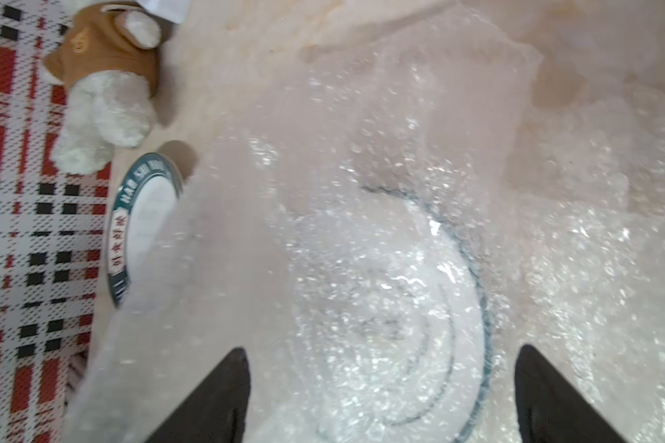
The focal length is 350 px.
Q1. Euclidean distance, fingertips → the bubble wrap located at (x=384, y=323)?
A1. 6.9 inches.

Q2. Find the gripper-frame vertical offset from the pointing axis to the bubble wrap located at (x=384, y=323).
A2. Down: 4.8 inches.

